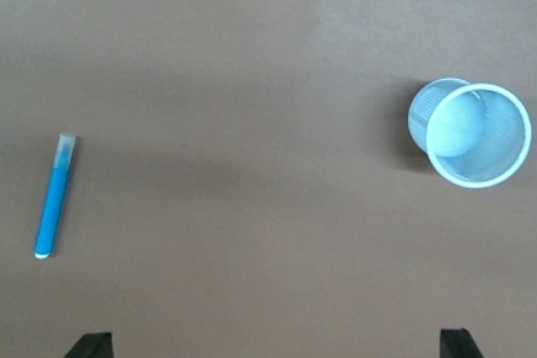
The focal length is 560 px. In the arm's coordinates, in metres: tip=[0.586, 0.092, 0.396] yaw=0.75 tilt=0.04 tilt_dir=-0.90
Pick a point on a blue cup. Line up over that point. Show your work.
Blue cup: pixel (471, 128)
Going straight down, the gripper lands at: (300, 136)
Gap right in the image ~ 0.172 m
Gap up in the image ~ 0.007 m
Image right, in the arm's axes = (cos(yaw), sin(yaw)) = (cos(0.75), sin(0.75)) = (0.732, 0.682)
Image up, in the arm's axes = (-sin(yaw), cos(yaw)) = (-0.682, 0.732)
Move = gap right * image right + gap up * image up = 0.172 * (0.732, 0.682) + 0.007 * (-0.682, 0.732) = (0.121, 0.122) m
Target = tip + move = (0.586, 0.092) + (0.121, 0.122) = (0.707, 0.214) m
Length of the move = sqrt(0.121**2 + 0.122**2) = 0.172 m
Already lined up (within 0.02 m)? 0.172 >= 0.02, so no
